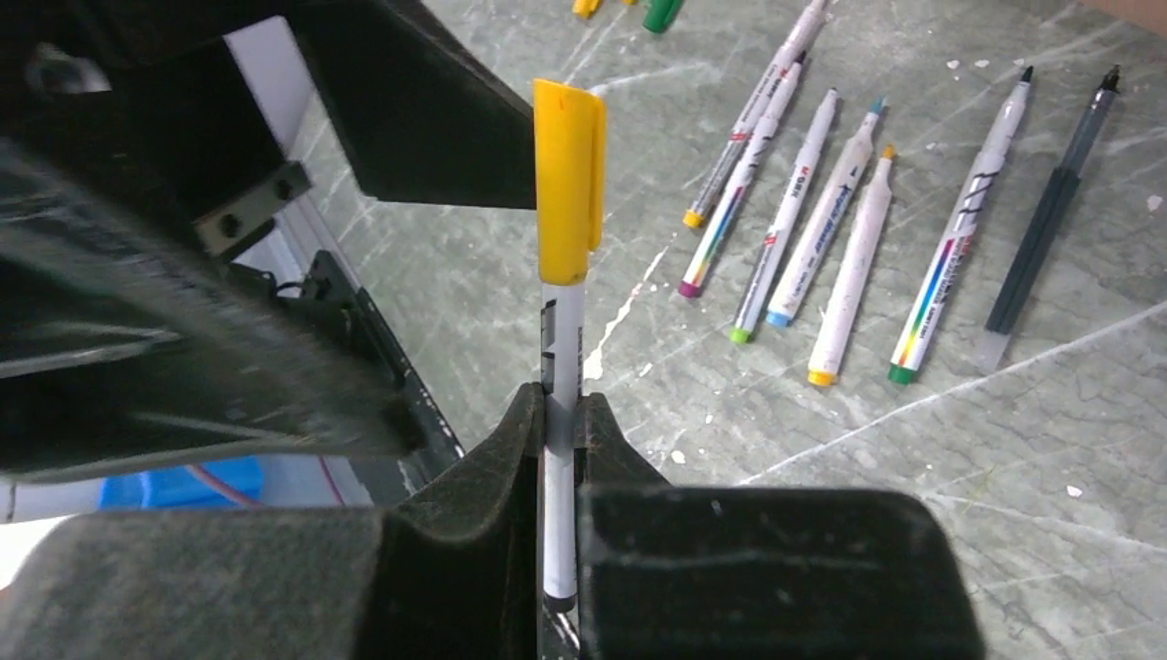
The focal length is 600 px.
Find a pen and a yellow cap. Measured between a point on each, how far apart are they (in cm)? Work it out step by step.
Pen: pixel (1067, 172), depth: about 22.2 cm
Yellow cap: pixel (569, 110), depth: about 11.5 cm
Difference in the image plane: about 18.3 cm
Depth difference = 22.2 - 11.5 = 10.7 cm
Distance = sqrt(difference in the image plane^2 + depth difference^2) = sqrt(18.3^2 + 10.7^2) = 21.2 cm
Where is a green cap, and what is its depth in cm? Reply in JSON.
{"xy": [654, 26], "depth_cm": 35.5}
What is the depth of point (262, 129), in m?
0.168
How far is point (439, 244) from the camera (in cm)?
48.7
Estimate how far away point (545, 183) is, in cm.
12.2
